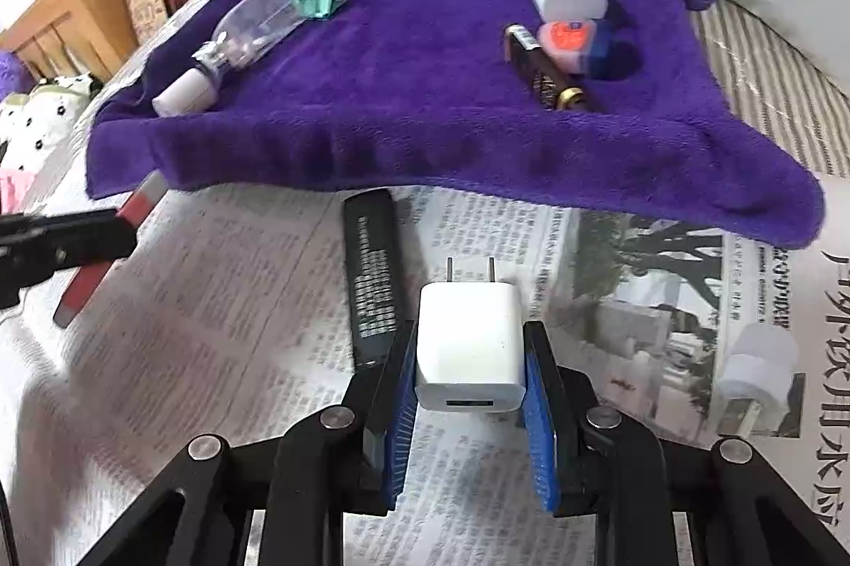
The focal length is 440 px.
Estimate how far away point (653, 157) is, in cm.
13.3
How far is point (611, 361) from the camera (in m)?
0.129
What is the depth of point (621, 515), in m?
0.052
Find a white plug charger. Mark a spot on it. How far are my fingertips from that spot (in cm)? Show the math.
Where the fingertips would meet: pixel (474, 343), depth ≈ 12.9 cm
White plug charger: pixel (470, 331), depth ≈ 10.5 cm
Forward = object depth - fingertip depth = 10.5 - 12.9 = -2.4 cm
Right of the fingertips ≈ -0.1 cm
Down from the fingertips ≈ -1.0 cm
Distance = sqrt(forward^2 + right^2 + down^2) = sqrt((-2.4)^2 + (-0.1)^2 + (-1.0)^2) = 2.6 cm
